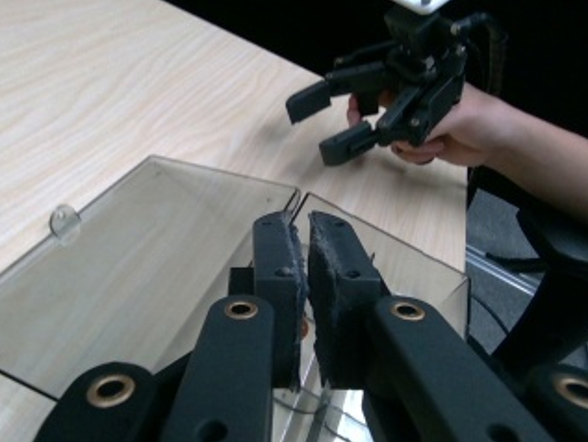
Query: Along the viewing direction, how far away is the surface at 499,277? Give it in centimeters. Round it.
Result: The surface at 499,277 sits about 149 centimeters away.
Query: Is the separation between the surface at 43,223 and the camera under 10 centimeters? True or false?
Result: false
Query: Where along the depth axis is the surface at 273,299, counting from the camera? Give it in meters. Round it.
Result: The camera is 0.08 meters from the surface at 273,299.
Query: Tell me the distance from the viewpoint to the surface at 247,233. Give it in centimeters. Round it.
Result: Its depth is about 30 centimeters.
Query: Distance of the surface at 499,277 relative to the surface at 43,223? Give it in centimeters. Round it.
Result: 154 centimeters or so.
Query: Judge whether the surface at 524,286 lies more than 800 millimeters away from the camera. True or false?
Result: true
